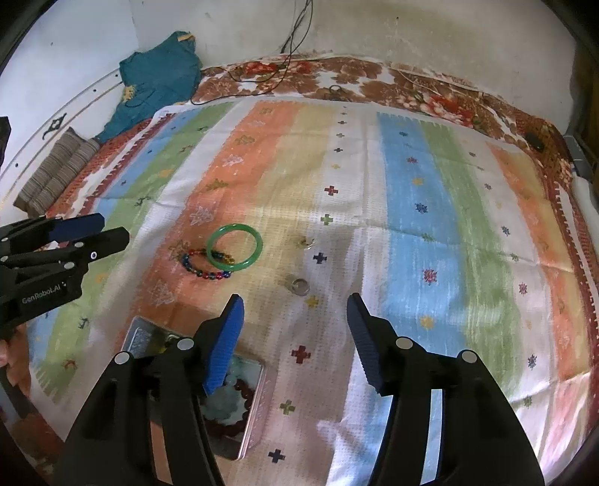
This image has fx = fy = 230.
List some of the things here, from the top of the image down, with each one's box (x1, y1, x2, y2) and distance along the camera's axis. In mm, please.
- green bangle: [206, 223, 263, 272], 311 mm
- colorful beaded bracelet: [181, 248, 235, 280], 287 mm
- silver ring: [291, 278, 310, 296], 258 mm

